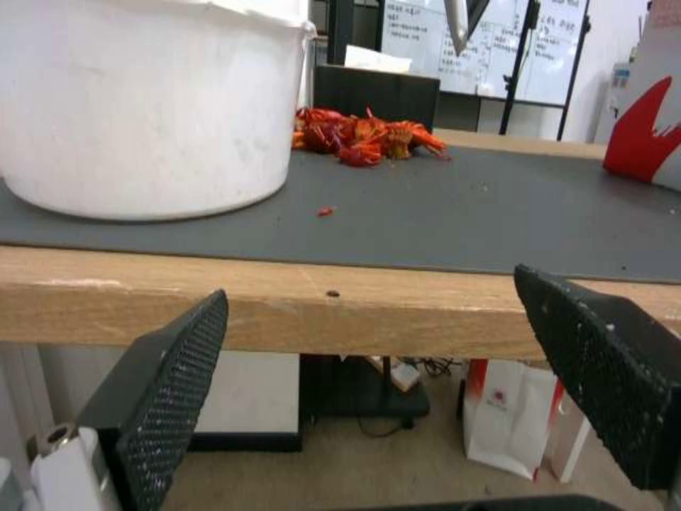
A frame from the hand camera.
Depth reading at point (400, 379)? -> It's roughly 1183 millimetres from the lens.
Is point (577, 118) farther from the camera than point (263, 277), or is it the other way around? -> Point (577, 118) is deeper.
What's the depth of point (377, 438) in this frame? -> Depth: 1120 millimetres.
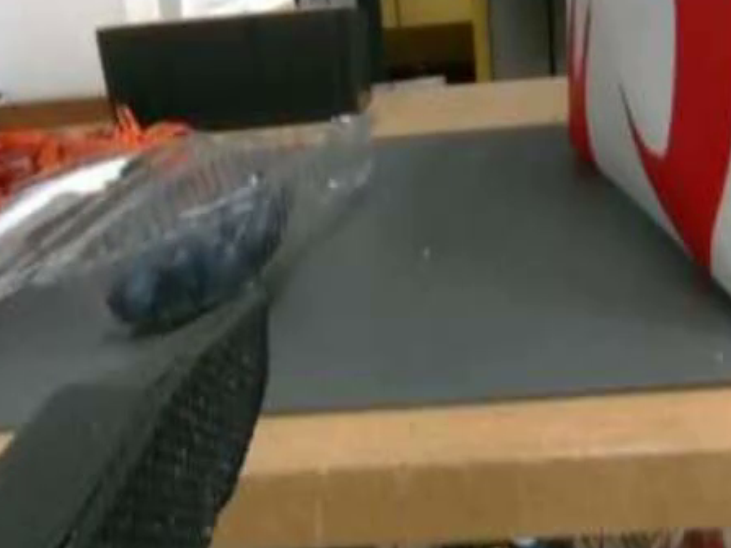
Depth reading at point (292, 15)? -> It's roughly 742 millimetres from the lens.
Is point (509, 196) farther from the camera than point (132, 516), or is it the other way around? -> Point (509, 196) is deeper.
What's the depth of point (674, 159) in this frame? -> Depth: 316 millimetres.
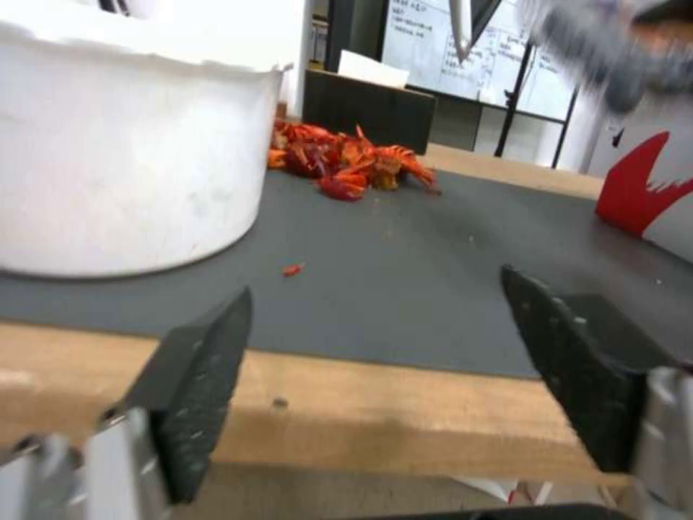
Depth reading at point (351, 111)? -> It's roughly 585 millimetres from the lens.
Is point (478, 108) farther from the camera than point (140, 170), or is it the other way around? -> Point (478, 108) is deeper.
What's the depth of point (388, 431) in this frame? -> Depth: 145 millimetres.
